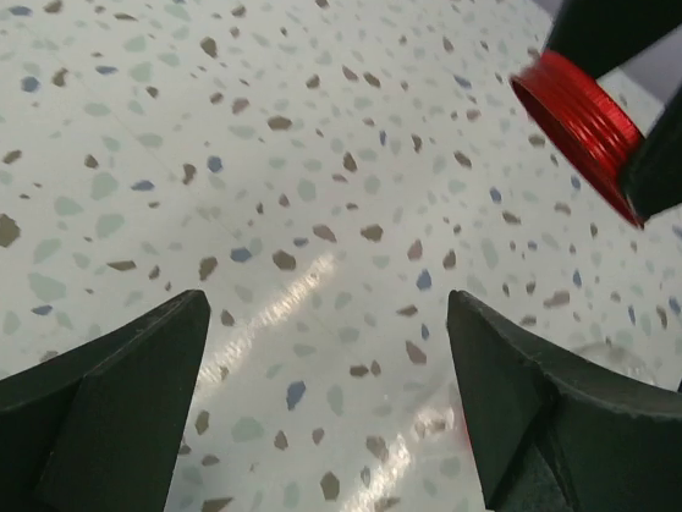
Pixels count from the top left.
Operator: how far sideways is the red lid from the tool tip
I need it in cm. Return JSON. Positive means right.
Robot: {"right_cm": 6.4}
